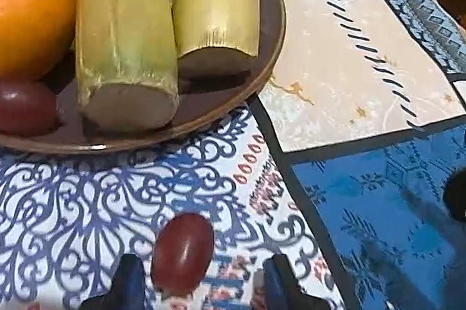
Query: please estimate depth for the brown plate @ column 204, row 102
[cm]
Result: about 15cm
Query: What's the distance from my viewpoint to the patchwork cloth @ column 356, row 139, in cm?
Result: about 18cm
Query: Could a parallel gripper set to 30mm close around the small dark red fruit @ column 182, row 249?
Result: yes
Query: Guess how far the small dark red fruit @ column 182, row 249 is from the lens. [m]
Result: about 0.12m
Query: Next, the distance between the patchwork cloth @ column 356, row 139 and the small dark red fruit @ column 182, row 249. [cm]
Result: about 11cm
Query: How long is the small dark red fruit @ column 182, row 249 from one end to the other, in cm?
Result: about 3cm
